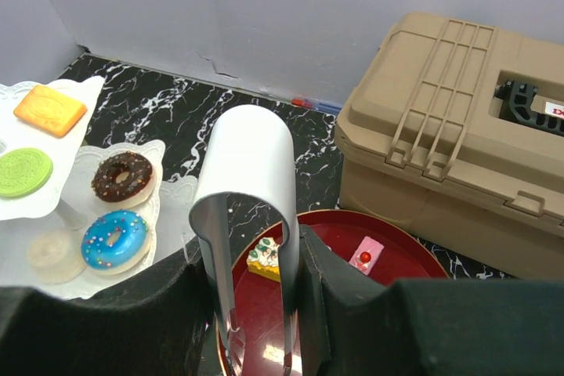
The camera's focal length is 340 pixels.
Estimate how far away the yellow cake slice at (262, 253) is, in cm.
44.1
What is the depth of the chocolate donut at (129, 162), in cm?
34.5
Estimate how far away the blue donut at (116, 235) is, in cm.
31.6
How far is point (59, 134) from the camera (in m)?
0.28
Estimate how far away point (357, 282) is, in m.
0.08
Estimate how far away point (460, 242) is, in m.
0.44
